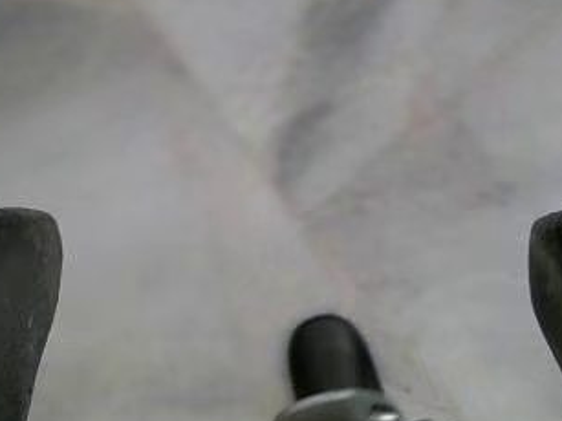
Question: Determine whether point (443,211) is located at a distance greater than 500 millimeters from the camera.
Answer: yes

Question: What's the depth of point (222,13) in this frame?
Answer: approx. 650 millimeters

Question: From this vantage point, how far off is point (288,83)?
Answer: approx. 642 millimeters

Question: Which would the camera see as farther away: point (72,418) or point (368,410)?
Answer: point (72,418)

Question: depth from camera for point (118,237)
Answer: approx. 638 millimeters

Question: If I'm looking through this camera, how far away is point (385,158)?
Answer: approx. 635 millimeters

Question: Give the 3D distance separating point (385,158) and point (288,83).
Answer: approx. 105 millimeters

